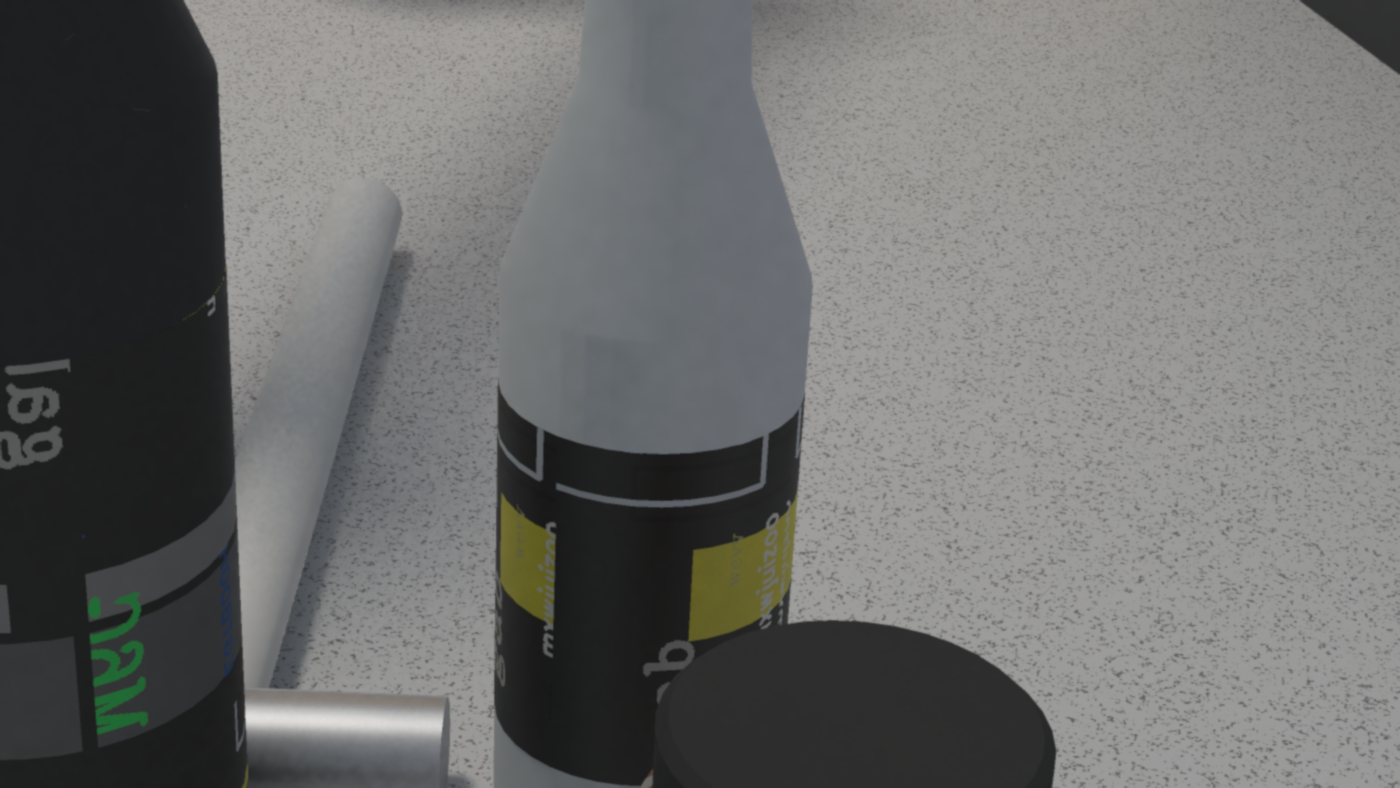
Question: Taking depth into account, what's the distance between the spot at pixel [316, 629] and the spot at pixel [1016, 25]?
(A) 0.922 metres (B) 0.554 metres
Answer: B

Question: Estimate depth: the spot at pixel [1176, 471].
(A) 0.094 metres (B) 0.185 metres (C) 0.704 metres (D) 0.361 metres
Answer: C

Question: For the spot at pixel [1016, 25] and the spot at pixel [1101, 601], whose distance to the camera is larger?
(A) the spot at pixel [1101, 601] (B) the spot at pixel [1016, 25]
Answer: B

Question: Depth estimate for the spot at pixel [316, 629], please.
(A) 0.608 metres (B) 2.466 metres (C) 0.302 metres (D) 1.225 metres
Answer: A

